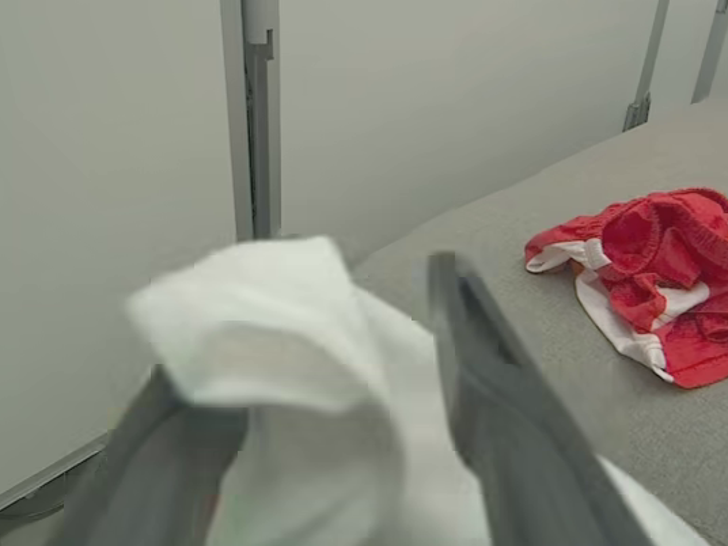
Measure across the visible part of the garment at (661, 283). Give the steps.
Real size ≈ 14.7 cm
Edge pixels: (633, 200), (697, 386)
Size in the image = √((697 - 633)² + (386 - 200)²) = 197 px
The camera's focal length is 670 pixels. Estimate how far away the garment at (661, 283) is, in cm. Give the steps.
Distance from the camera = focal length · real size / size in the image = 670 · 14.7 / 197 = 50.0 cm
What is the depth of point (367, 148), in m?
0.927
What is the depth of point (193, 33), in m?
0.669
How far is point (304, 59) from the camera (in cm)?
78.3
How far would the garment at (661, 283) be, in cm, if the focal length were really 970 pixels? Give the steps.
Distance from the camera = focal length · real size / size in the image = 970 · 14.7 / 197 = 72.4 cm
